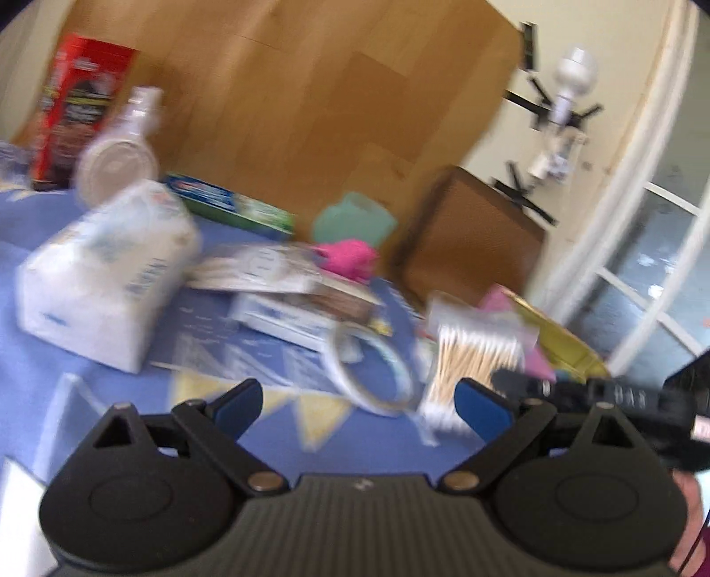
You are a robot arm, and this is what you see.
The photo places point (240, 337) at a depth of 23.2 cm.
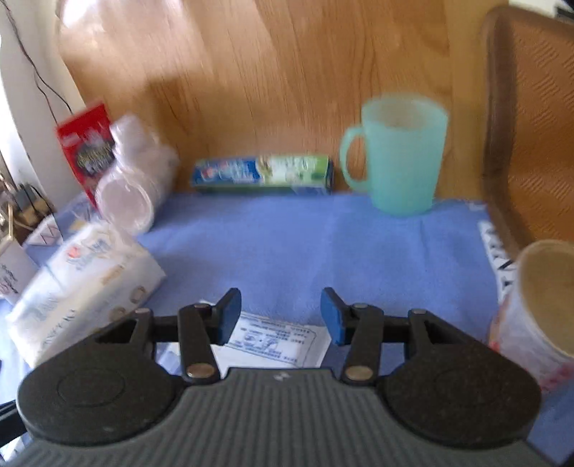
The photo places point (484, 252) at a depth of 16.9 cm.
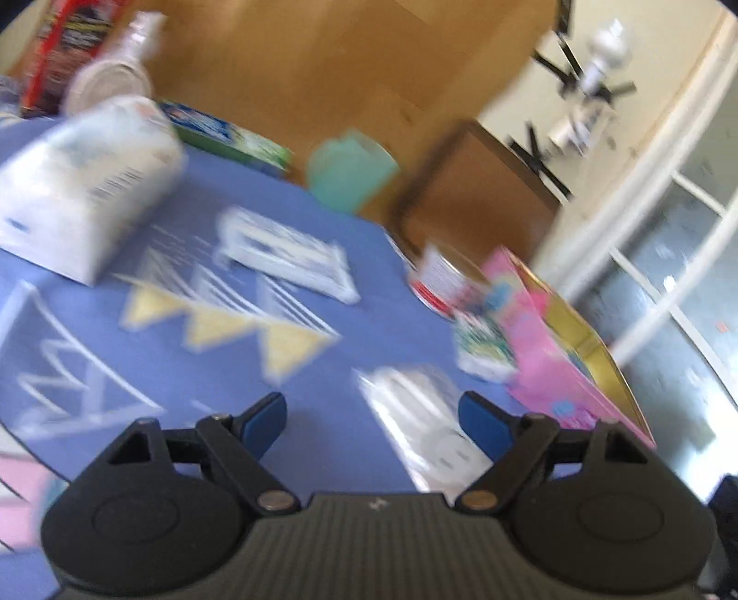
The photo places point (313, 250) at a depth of 27.1 cm.
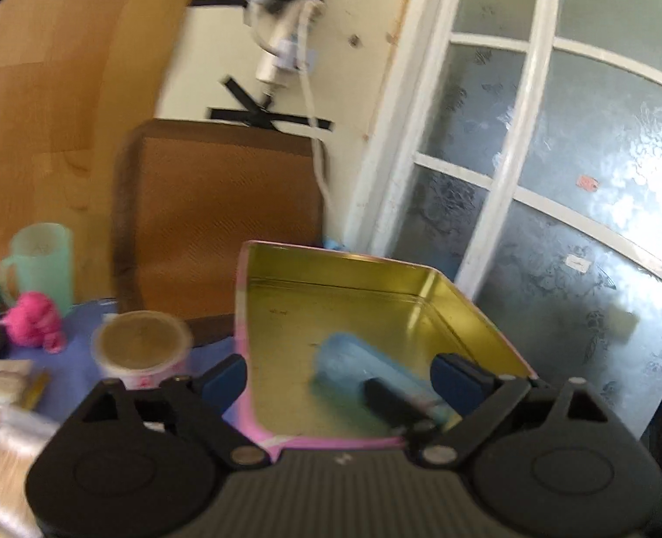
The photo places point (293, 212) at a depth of 53.8 cm.
